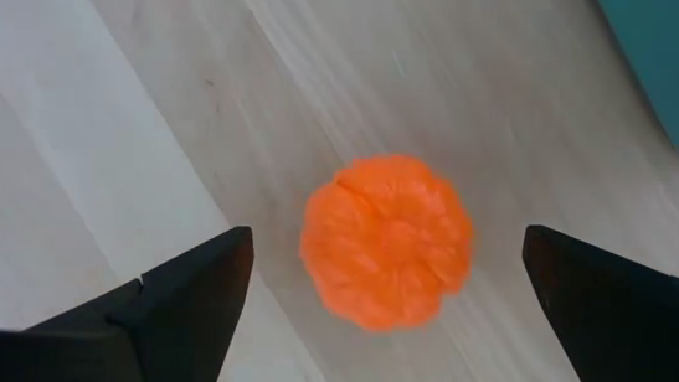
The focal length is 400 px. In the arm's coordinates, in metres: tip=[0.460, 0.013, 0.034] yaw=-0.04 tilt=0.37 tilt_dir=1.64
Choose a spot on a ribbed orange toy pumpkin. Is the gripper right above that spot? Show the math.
Ribbed orange toy pumpkin: at (386, 230)
Going straight down, the gripper lands at: (392, 247)
Error right in the picture ≈ -0.001 m
Error up in the picture ≈ 0.005 m
Picture right, in the arm's axes = (cos(yaw), sin(yaw)) = (cos(-0.04), sin(-0.04)) = (0.999, -0.040)
Picture up, in the arm's axes = (-sin(yaw), cos(yaw)) = (0.040, 0.999)
Move = error right × picture right + error up × picture up = -0.001 × (0.999, -0.040) + 0.005 × (0.040, 0.999) = (-0.001, 0.005) m
Target = tip + move = (0.460, 0.013) + (-0.001, 0.005) = (0.459, 0.018) m
Distance to move = √((-0.001)² + 0.005²) = 0.005 m
Lined up (within 0.02 m)? 0.005 < 0.02, so yes
